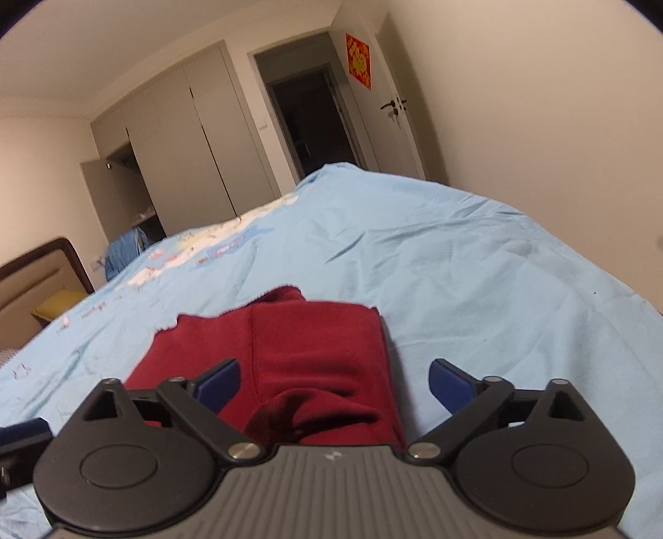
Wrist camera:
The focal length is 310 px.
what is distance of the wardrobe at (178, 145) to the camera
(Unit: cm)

256 centimeters.

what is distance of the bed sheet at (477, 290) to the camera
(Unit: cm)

24 centimeters.

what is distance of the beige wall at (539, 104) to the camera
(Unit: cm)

101 centimeters.

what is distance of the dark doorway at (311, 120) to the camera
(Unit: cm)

392 centimeters.

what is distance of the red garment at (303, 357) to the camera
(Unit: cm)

19 centimeters.

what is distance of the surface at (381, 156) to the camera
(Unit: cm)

264 centimeters.

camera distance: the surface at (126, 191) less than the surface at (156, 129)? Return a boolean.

False

